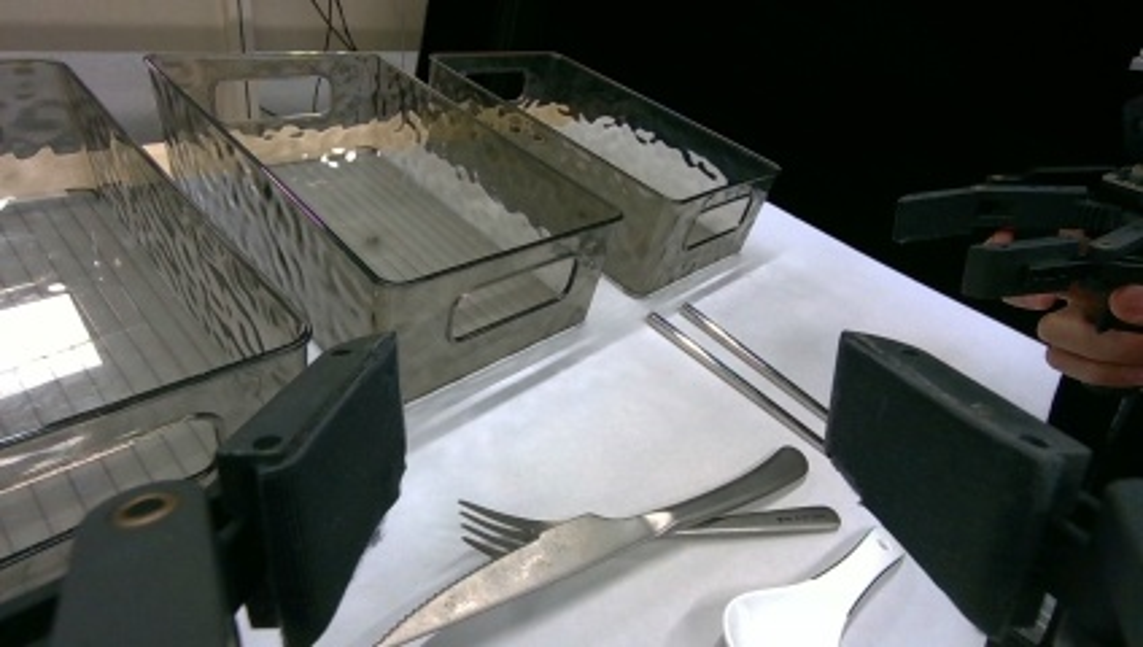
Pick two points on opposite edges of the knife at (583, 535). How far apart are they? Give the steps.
Physical size ~ 1.8 cm
Opposite edges: (576, 517), (595, 562)
Size in the image = sqrt((595 - 576)**2 + (562 - 517)**2) = 49 px
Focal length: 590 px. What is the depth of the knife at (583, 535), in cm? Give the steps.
Distance = focal length * physical size / size in the image = 590 * 1.8 / 49 = 21.7 cm
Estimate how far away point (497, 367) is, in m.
0.32
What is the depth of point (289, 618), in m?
0.07
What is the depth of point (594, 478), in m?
0.28
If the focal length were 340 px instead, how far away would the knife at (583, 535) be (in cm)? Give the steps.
Distance = focal length * physical size / size in the image = 340 * 1.8 / 49 = 12.5 cm
